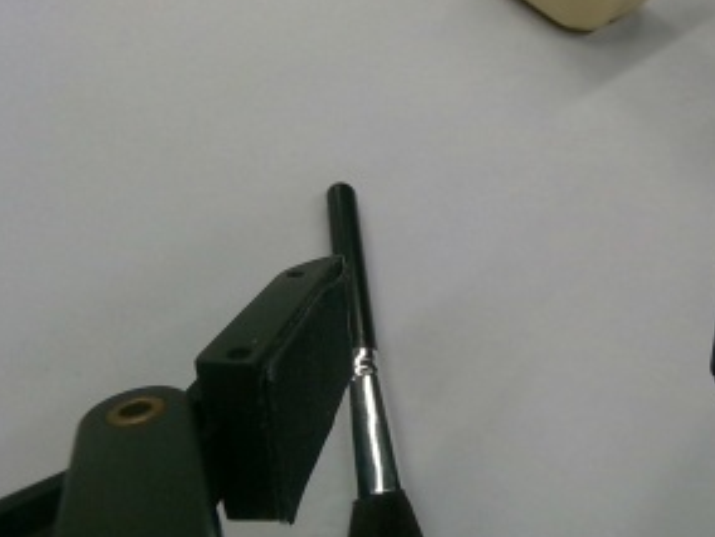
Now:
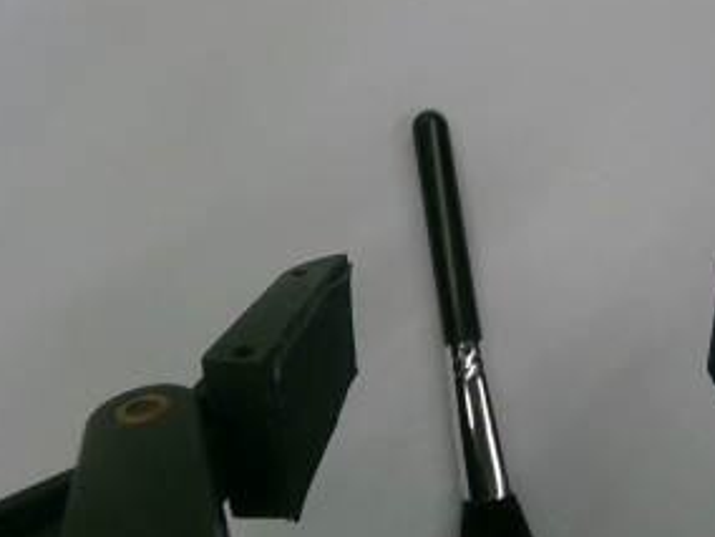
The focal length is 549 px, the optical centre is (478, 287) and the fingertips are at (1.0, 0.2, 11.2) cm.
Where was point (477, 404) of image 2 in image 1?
[363, 399]
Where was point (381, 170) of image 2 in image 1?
[296, 224]
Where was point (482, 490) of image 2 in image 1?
[368, 482]
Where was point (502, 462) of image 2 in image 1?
[391, 458]
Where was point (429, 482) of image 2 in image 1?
[321, 494]
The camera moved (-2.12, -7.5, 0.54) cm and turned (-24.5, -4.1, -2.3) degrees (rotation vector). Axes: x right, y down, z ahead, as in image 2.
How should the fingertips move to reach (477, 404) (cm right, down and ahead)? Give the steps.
In image 1: (363, 399)
Lens distortion: small
Corrected for the turn = (363, 399) rotated by (24.5, 4.1, 2.3) degrees = (404, 157)
Shift in y = 157 - 404 = -247 px
Pixels from centre = 157 - 287 = -130 px
Depth = (focal length × move down - pixels from centre × move ahead) / shift = (549 × (-7.5) - (-130) × 0.54) / (-247) = (-4117.5 - (-70.2)) / (-247) = -4047.3 / (-247) = 16.4 cm
Right of the camera = (x - centre x) × depth / focal length = (477 - 478) × 16.4 / 549 = 0.0 cm
Down from the camera = (y - centre y) × depth / focal length = (404 - 287) × 16.4 / 549 = 3.5 cm
From the fingertips = (right, down, depth) - fingertips = (0.0, 3.5, 16.4) - (1.0, 0.2, 11.2) = (-1.0, 3.3, 5.2) cm
Between the fingers? no
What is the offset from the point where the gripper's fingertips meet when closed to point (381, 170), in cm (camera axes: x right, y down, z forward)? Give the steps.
In image 1: (296, 224)
Lens distortion: small
Corrected for the turn = (296, 224) rotated by (24.5, 4.1, 2.3) degrees = (322, -47)
Shift in y = -47 - 170 = -217 px
Pixels from centre = -47 - 287 = -334 px
Depth = (focal length × move down - pixels from centre × move ahead) / shift = (549 × (-7.5) - (-334) × 0.54) / (-217) = (-4117.5 - (-180.36)) / (-217) = -3937.14 / (-217) = 18.1 cm
Right of the camera = (x - centre x) × depth / focal length = (381 - 478) × 18.1 / 549 = -3.2 cm
Down from the camera = (y - centre y) × depth / focal length = (170 - 287) × 18.1 / 549 = -3.9 cm
From the fingertips = (right, down, depth) - fingertips = (-3.2, -3.9, 18.1) - (1.0, 0.2, 11.2) = (-4.2, -4.1, 6.9) cm
Between the fingers? no
